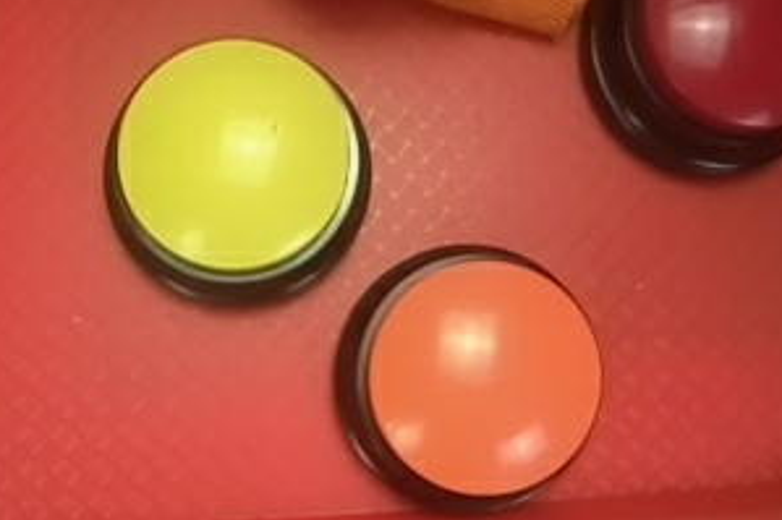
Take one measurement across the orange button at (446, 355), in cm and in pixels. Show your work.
Real span ≈ 7.7 cm
Edges: (379, 288), (562, 471)
Apparent span = √((562 − 379)² + (471 − 288)²) = 259 px
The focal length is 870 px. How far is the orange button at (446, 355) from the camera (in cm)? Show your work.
Depth = focal length × real span / apparent span = 870 × 7.7 / 259 = 25.9 cm
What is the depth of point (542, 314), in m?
0.254
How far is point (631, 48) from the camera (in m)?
0.262
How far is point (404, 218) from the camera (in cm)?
28.6
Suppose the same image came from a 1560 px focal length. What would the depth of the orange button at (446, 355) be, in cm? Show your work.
Depth = focal length × real span / apparent span = 1560 × 7.7 / 259 = 46.4 cm
